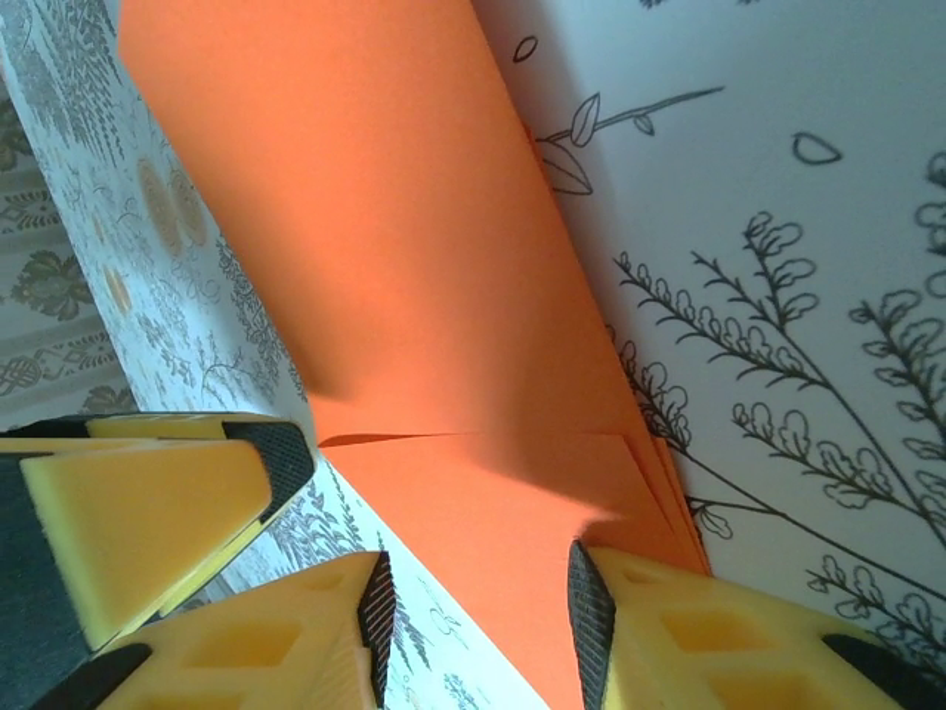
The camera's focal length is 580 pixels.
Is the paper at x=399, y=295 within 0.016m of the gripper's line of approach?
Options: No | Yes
No

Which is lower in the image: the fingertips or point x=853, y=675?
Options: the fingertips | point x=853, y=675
point x=853, y=675

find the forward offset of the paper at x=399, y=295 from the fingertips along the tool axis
0.03m

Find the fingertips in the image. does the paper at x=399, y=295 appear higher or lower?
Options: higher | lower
higher

